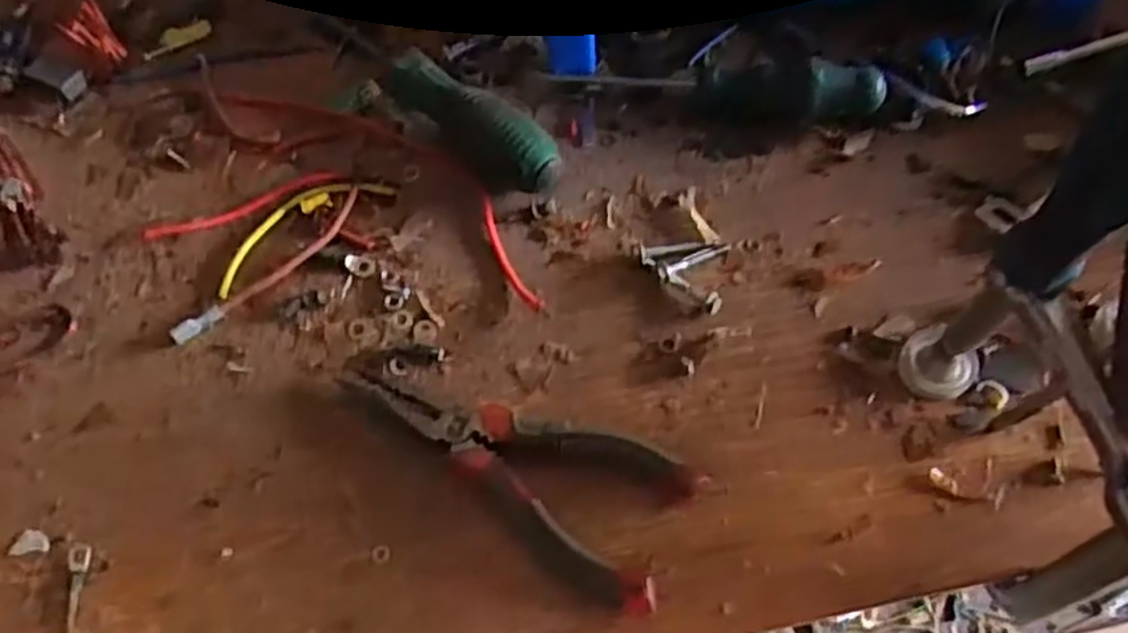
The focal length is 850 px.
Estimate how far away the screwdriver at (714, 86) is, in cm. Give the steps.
Opposite edges: (540, 76), (886, 78)
Real size parallel to the image plane: about 17.0 cm
Size in the image = sqrt((886 - 540)^2 + (78 - 76)^2) = 346 px
Distance = focal length * real size / size in the image = 850 * 17.0 / 346 = 41.8 cm
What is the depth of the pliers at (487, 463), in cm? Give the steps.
Opposite edges: (342, 374), (654, 609)
Real size parallel to the image plane: about 15.5 cm
Size in the image = sqrt((654 - 342)^2 + (609 - 374)^2) = 391 px
Distance = focal length * real size / size in the image = 850 * 15.5 / 391 = 33.7 cm
